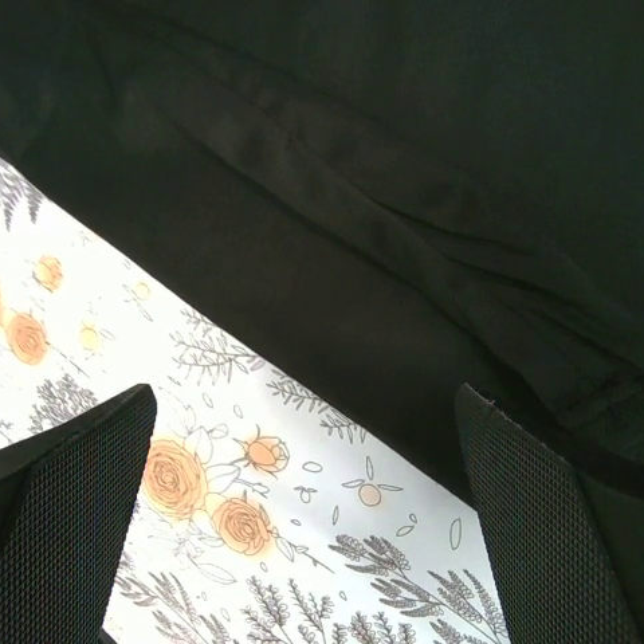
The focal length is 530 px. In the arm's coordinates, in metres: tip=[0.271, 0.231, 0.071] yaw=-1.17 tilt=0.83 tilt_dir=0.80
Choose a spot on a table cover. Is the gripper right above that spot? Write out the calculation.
Table cover: at (283, 529)
Spot straight below the gripper: (363, 362)
Gap right in the picture ≈ -0.036 m
Gap up in the picture ≈ -0.076 m
Picture right, in the arm's axes = (cos(yaw), sin(yaw)) = (cos(-1.17), sin(-1.17)) = (0.390, -0.921)
Picture up, in the arm's axes = (-sin(yaw), cos(yaw)) = (0.921, 0.390)
Move = gap right × picture right + gap up × picture up = -0.036 × (0.390, -0.921) + (-0.076) × (0.921, 0.390) = (-0.084, 0.004) m
Goal = tip + move = (0.271, 0.231) + (-0.084, 0.004) = (0.187, 0.235) m
Distance to move = √((-0.084)² + 0.004²) = 0.084 m
Lined up (within 0.02 m)? 0.084 ≥ 0.02, so no
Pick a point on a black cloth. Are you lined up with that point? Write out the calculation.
Black cloth: at (423, 197)
Spot straight below the gripper: (363, 362)
Gap right in the picture ≈ 0.022 m
Gap up in the picture ≈ 0.060 m
Picture right, in the arm's axes = (cos(yaw), sin(yaw)) = (cos(-1.17), sin(-1.17)) = (0.390, -0.921)
Picture up, in the arm's axes = (-sin(yaw), cos(yaw)) = (0.921, 0.390)
Move = gap right × picture right + gap up × picture up = 0.022 × (0.390, -0.921) + 0.060 × (0.921, 0.390) = (0.064, 0.003) m
Goal = tip + move = (0.271, 0.231) + (0.064, 0.003) = (0.335, 0.234) m
Distance to move = √(0.064² + 0.003²) = 0.064 m
Lined up (within 0.02 m)? 0.064 ≥ 0.02, so no
